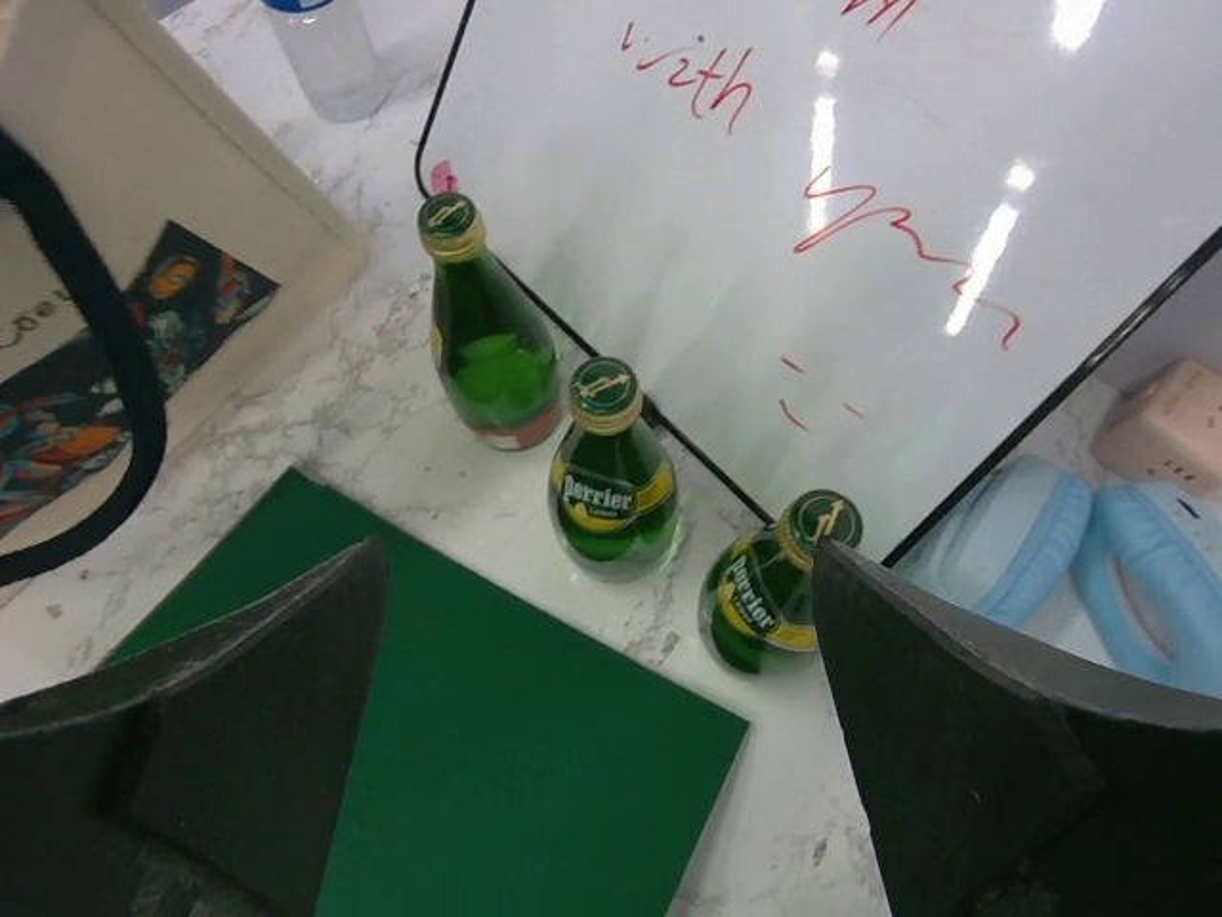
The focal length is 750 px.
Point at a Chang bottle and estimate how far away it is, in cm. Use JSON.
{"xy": [493, 354], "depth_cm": 38.5}
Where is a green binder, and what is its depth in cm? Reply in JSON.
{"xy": [537, 774], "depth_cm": 37.7}
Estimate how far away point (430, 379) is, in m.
0.500
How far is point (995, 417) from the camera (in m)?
0.342
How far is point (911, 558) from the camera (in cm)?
38.5
